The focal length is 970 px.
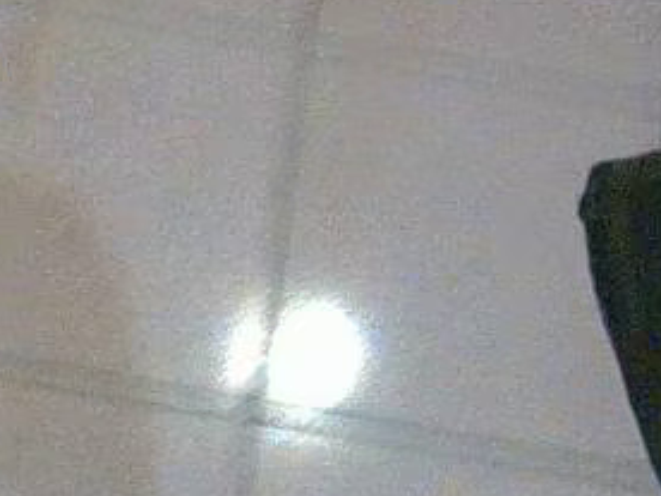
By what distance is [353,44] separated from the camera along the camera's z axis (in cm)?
79.1

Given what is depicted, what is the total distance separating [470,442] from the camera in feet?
2.409

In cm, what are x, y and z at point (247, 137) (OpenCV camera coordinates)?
(-6.5, -8.6, 75.6)

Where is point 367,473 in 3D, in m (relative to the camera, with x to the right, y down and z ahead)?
(0.023, 0.156, 0.715)

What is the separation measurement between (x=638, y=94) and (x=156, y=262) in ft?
1.371

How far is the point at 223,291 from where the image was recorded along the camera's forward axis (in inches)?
28.52

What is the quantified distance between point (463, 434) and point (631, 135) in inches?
11.16

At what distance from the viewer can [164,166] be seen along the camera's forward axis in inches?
29.00

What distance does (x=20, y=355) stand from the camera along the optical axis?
0.681m

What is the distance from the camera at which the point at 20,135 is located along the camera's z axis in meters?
0.721

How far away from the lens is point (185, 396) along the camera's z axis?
700 millimetres

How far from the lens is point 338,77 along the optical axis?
2.564 feet

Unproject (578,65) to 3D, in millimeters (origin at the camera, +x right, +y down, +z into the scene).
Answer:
(201, -151, 827)

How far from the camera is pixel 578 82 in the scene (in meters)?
0.824
